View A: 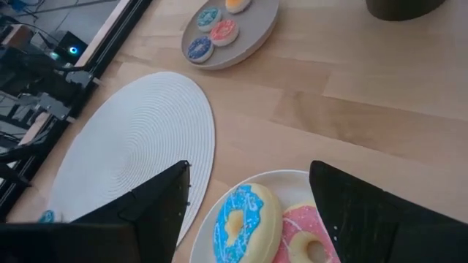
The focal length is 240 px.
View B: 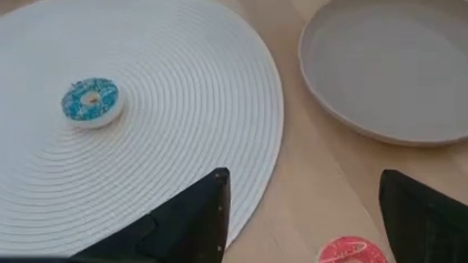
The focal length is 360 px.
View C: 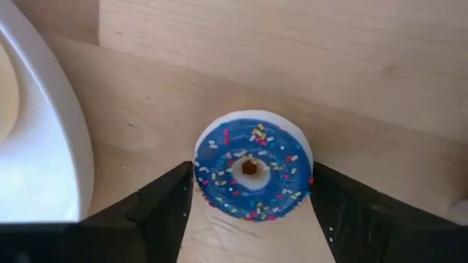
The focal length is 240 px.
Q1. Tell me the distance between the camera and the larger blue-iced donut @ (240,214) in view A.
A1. 21.8 cm

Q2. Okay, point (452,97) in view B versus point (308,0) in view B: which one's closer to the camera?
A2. point (452,97) in view B

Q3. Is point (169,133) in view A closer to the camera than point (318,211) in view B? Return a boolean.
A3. false

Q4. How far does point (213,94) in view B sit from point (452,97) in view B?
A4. 20.6 cm

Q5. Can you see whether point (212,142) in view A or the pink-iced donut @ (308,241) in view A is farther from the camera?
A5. point (212,142) in view A

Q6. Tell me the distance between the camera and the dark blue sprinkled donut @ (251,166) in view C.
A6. 9.7 cm

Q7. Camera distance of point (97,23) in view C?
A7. 9.3 cm

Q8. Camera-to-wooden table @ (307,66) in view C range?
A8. 9.0 cm

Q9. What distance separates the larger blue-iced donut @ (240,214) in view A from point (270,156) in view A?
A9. 8.5 cm

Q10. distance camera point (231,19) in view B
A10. 37.8 cm

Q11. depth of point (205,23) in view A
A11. 43.1 cm

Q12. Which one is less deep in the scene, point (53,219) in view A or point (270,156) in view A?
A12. point (270,156) in view A

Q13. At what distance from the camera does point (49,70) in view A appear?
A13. 50.1 cm

